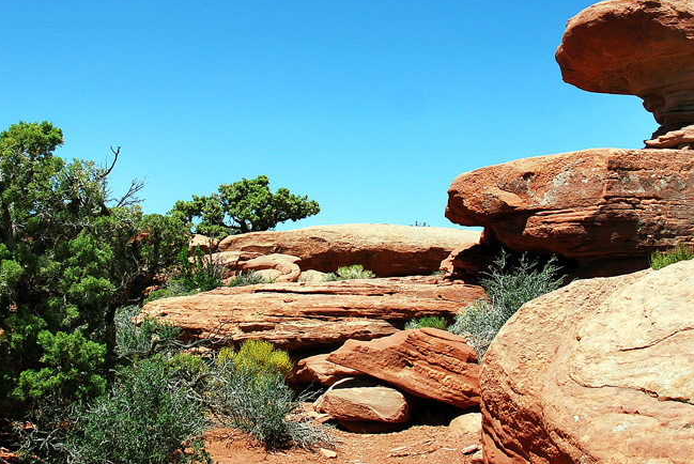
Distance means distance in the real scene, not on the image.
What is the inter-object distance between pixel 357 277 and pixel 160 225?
852cm

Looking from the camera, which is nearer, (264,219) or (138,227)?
(138,227)

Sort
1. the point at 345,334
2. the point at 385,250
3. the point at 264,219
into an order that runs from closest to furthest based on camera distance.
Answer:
the point at 345,334
the point at 385,250
the point at 264,219

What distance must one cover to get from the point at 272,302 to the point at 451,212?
4314 millimetres

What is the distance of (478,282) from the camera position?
14.4 m

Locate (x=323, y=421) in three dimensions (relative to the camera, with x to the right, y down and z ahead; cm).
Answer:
(-29, 234, 974)

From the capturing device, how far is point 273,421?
8804 mm

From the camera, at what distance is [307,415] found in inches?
389

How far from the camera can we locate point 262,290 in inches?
471

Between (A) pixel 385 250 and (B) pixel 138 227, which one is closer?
(B) pixel 138 227

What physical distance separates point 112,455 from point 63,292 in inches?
67.6

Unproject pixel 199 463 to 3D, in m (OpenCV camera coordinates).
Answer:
(-1.56, 2.42, 8.30)

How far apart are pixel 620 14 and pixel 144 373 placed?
36.8 feet

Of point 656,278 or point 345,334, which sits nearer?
point 656,278

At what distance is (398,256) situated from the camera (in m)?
20.0

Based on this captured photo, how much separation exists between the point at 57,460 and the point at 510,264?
346 inches

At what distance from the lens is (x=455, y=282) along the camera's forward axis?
556 inches

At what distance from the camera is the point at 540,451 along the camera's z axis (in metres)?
6.59

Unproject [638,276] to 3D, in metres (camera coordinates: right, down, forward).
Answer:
(2.20, 0.33, 5.78)

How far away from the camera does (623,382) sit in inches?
164

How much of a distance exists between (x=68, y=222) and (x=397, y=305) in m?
5.38

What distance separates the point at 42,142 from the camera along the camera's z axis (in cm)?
789

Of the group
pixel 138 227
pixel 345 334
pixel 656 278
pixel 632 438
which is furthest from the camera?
pixel 345 334
